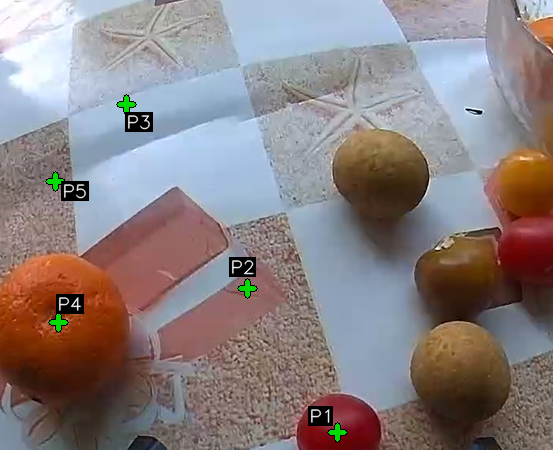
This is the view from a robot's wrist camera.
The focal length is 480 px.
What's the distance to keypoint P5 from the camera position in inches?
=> 6.0 in
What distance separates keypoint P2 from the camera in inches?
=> 5.3 in
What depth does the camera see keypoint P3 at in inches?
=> 6.5 in
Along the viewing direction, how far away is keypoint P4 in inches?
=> 4.0 in
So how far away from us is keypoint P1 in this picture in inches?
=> 3.9 in
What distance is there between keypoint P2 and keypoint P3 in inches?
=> 3.3 in
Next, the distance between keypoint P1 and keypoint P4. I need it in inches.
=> 2.7 in
